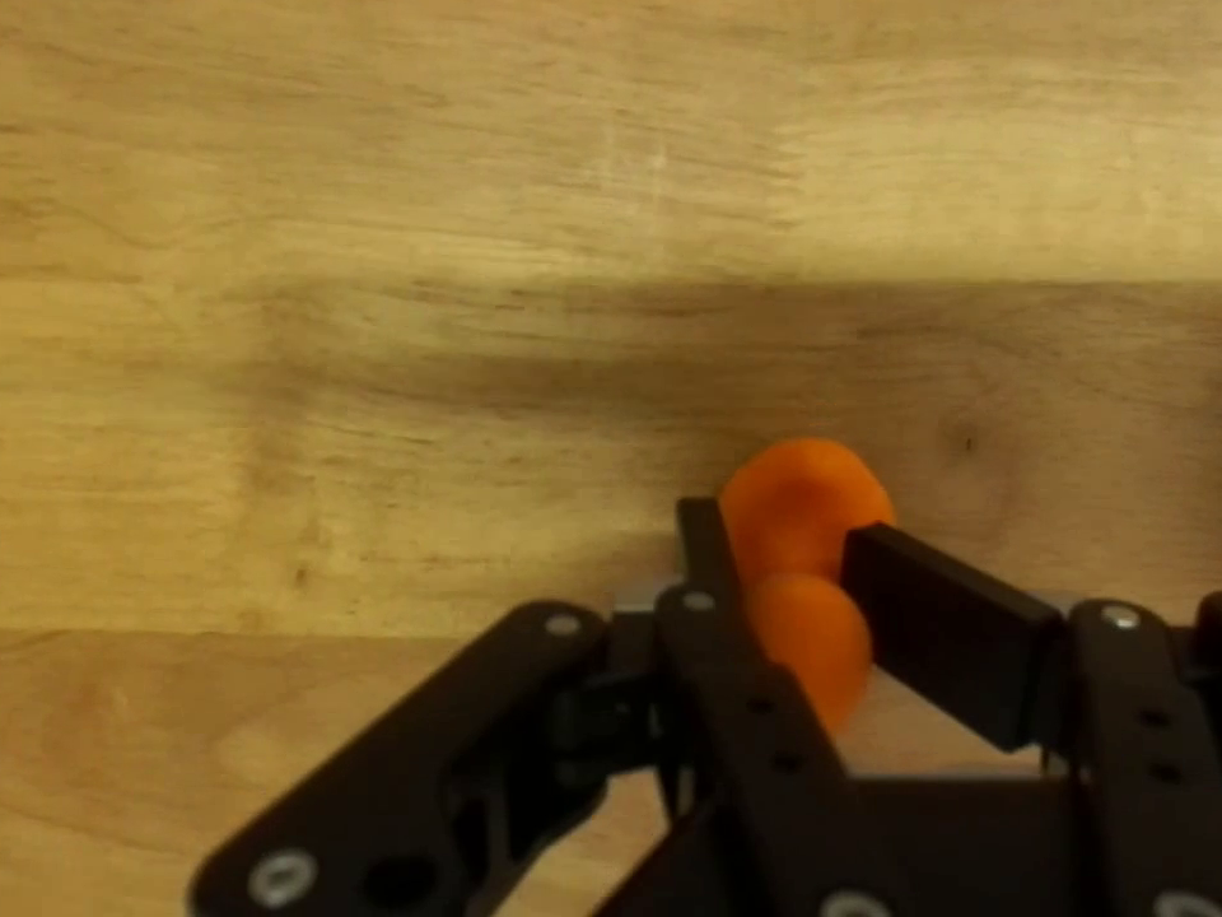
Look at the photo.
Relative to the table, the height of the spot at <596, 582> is 0 cm.
